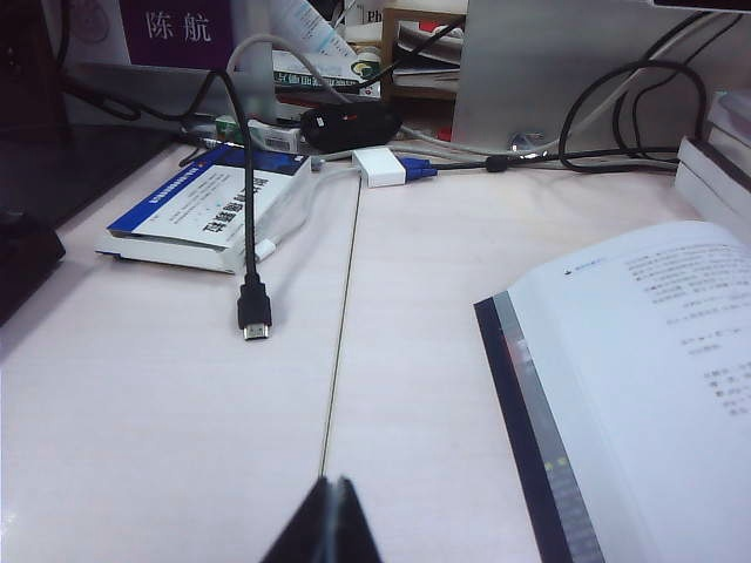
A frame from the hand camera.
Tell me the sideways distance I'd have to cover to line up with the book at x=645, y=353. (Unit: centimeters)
right 13.7
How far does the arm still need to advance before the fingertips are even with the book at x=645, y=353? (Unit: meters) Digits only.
0.153
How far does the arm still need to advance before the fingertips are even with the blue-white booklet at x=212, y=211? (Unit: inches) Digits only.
12.4
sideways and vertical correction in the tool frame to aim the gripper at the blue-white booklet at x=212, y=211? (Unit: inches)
left 4.9, down 2.7
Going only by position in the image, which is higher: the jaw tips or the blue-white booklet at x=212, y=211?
the blue-white booklet at x=212, y=211
